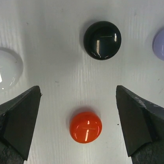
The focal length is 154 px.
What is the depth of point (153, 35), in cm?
22.3
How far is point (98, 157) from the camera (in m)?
0.27
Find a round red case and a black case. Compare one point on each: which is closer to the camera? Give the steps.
Round red case: pixel (85, 127), depth ≈ 21.7 cm
Black case: pixel (102, 40), depth ≈ 18.6 cm
Depths: 18.6 < 21.7
Closer to the camera: black case
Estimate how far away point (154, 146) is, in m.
0.07
